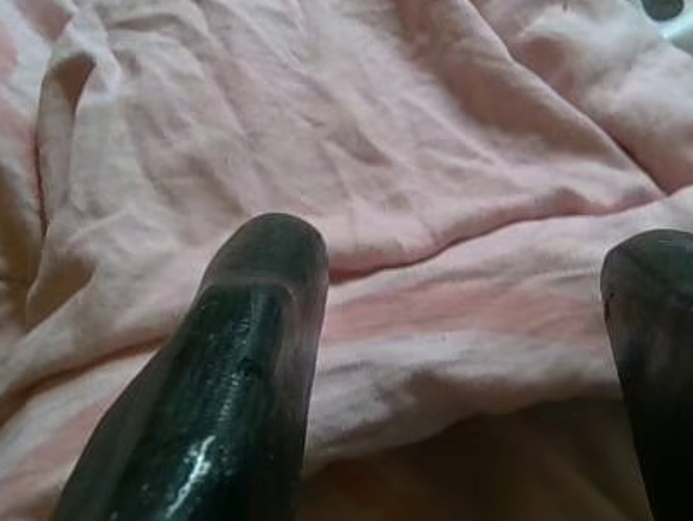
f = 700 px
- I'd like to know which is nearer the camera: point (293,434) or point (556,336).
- point (293,434)
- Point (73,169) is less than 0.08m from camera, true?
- no
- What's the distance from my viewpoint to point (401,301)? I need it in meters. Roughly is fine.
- about 0.14m
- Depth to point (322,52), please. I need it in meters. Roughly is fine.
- about 0.20m
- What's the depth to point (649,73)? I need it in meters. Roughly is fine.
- about 0.19m
